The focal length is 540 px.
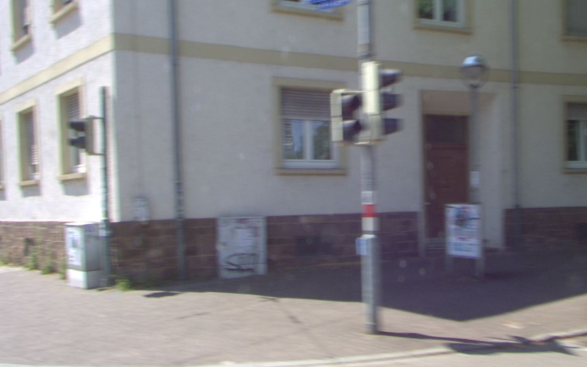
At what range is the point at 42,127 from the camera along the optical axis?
12791 millimetres

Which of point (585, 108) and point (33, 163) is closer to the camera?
point (585, 108)

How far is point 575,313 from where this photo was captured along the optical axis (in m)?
6.48

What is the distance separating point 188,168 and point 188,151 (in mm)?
284

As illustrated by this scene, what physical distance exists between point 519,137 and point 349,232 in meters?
4.51

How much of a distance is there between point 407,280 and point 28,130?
9884 mm

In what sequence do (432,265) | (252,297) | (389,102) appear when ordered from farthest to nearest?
(432,265), (252,297), (389,102)

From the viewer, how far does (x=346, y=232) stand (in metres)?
10.9

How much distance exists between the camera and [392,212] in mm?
11161

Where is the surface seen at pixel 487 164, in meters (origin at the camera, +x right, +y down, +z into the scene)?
(4.48, -0.45, 12.01)

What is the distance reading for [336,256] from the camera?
426 inches

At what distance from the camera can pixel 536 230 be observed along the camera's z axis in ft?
38.6

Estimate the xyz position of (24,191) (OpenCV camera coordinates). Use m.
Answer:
(-6.15, 0.22, 13.87)

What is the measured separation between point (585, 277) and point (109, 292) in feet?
25.8

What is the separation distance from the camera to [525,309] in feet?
22.5

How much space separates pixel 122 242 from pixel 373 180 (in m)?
4.82

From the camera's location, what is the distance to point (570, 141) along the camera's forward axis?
1438 cm

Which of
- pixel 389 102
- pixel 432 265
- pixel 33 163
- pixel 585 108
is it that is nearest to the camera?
pixel 389 102

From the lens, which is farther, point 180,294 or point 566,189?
point 566,189

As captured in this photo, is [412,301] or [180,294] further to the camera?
[180,294]

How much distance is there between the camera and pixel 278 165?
1061 cm

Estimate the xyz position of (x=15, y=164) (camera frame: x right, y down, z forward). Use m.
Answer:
(-6.60, -0.40, 14.45)

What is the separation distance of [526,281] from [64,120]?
9.43 m
